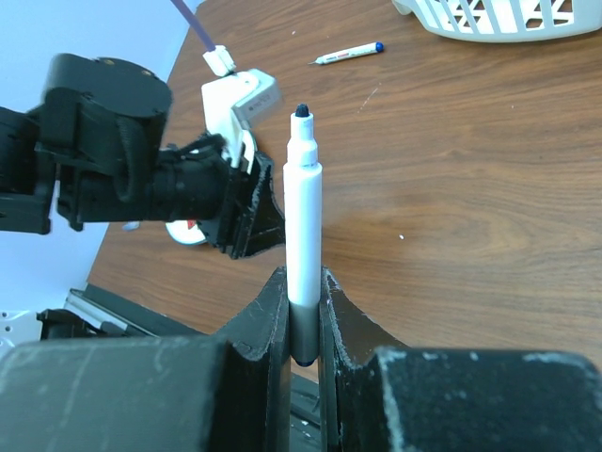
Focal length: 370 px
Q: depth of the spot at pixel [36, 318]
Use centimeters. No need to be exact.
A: 45
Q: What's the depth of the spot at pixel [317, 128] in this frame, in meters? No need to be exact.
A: 0.50
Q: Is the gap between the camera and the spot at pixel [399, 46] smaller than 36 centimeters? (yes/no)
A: No.
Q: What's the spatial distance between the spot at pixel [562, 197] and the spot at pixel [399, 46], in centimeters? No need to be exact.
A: 28
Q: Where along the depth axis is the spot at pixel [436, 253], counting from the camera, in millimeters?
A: 345
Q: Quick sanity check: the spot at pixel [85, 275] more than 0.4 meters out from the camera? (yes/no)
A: Yes.
